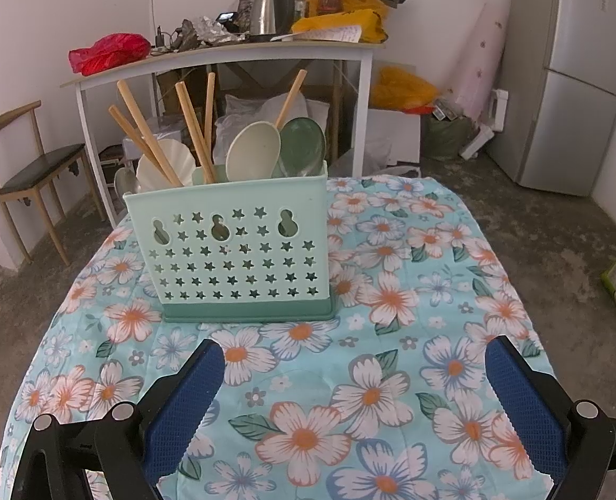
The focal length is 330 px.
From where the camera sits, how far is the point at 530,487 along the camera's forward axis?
0.526 feet

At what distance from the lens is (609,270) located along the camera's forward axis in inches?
35.29

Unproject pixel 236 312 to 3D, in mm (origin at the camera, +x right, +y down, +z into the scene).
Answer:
(-70, 60, 308)

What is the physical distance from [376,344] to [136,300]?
0.271 m

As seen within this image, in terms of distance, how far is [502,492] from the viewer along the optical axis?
16.3cm

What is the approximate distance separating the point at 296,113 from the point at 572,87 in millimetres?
1471

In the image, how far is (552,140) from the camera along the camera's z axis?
1.339 metres

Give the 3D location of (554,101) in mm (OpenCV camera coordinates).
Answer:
(1253, -805, 1204)

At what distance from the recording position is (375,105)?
68.54 inches

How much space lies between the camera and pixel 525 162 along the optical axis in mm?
1465

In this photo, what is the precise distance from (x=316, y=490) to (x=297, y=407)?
7.2 centimetres

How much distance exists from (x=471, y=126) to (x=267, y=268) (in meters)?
1.936

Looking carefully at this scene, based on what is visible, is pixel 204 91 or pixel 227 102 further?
pixel 204 91

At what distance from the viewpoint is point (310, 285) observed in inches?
11.60

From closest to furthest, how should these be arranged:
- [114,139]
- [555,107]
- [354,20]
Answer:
[354,20], [555,107], [114,139]

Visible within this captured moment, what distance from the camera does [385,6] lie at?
1.302m

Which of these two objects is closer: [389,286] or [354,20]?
[389,286]
